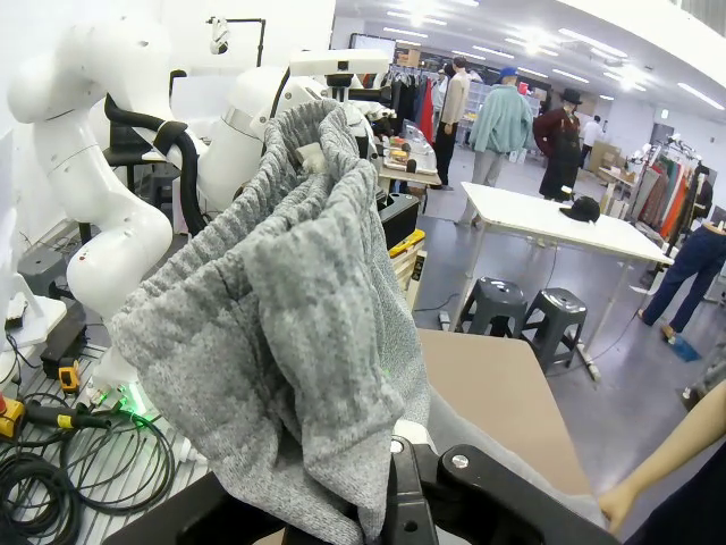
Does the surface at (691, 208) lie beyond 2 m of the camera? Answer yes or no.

Yes

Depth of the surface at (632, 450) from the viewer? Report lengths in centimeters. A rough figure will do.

It's roughly 170 cm from the lens.

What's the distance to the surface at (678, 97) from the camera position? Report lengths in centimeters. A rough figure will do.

Approximately 440 cm.

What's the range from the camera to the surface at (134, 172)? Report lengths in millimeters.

2710 mm, roughly.

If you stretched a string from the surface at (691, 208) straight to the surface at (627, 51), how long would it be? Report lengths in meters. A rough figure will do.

Around 2.08 m, point to point.

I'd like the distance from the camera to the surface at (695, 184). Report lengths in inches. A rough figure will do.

It's roughly 136 in from the lens.

